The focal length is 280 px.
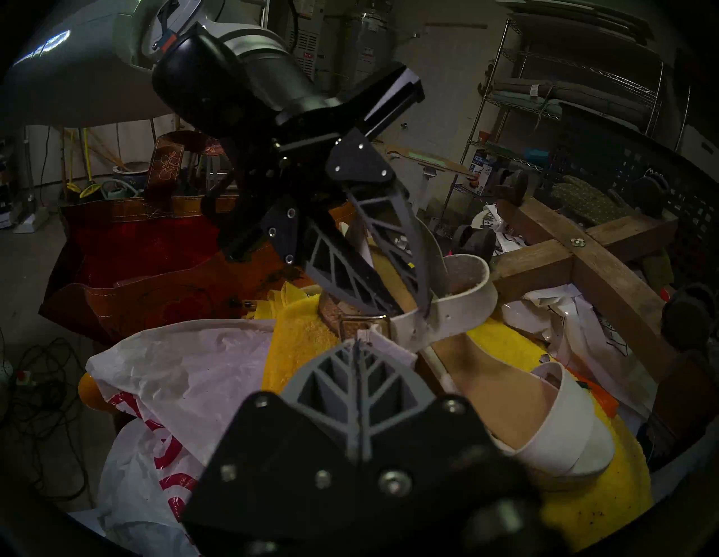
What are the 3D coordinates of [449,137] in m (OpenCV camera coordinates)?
(0.940, -1.350, 2.634)

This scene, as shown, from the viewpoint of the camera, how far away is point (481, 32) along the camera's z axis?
7.006 feet

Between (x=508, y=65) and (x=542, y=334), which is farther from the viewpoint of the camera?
(x=508, y=65)

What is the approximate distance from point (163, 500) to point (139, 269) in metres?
0.311

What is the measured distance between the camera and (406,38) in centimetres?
278.8

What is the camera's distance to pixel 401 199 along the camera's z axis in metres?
0.126

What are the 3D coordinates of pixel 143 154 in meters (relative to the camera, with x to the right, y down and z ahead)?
(-1.853, -1.024, 2.099)

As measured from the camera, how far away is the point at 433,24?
2.497 meters

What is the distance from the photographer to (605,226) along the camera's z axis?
27.9cm

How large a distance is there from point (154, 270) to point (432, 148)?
118.06 inches

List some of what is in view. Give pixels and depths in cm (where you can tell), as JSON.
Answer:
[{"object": "cream ankle strap", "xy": [392, 346]}, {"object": "shoe", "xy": [501, 393], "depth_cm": 17.0}, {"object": "looped heel strap", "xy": [466, 288]}, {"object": "wide toe band", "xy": [572, 428]}]

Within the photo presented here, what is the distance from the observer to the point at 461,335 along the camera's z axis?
0.190m

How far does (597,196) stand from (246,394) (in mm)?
513

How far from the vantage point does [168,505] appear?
110mm

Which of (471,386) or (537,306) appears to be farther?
(537,306)

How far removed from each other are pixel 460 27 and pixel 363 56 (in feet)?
3.505

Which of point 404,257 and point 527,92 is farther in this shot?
point 527,92

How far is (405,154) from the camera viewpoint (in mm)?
1852
